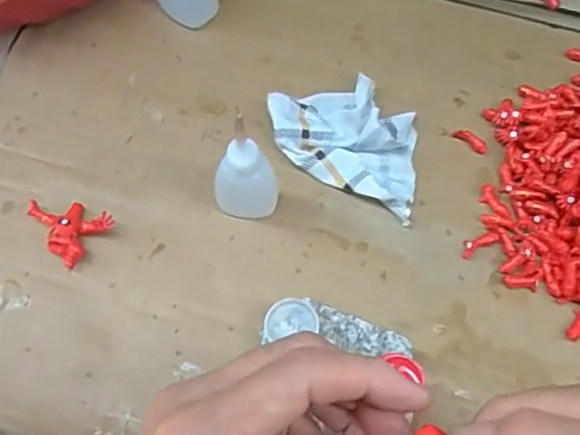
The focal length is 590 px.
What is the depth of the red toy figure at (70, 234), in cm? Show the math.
Edges: (30, 201), (84, 254)
Actual span ≈ 4.3 cm
Span in the image = √((84 − 30)² + (254 − 201)²) = 76 px
Distance = focal length × actual span / span in the image = 590 × 4.3 / 76 = 33.4 cm
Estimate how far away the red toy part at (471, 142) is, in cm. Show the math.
Edges: (454, 131), (485, 152)
Actual span ≈ 2.4 cm
Span in the image = √((485 − 454)² + (152 − 131)²) = 37 px
Distance = focal length × actual span / span in the image = 590 × 2.4 / 37 = 38.3 cm
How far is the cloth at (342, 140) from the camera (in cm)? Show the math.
Edges: (267, 95), (415, 175)
Actual span ≈ 10.2 cm
Span in the image = √((415 − 267)² + (175 − 95)²) = 168 px
Distance = focal length × actual span / span in the image = 590 × 10.2 / 168 = 35.8 cm
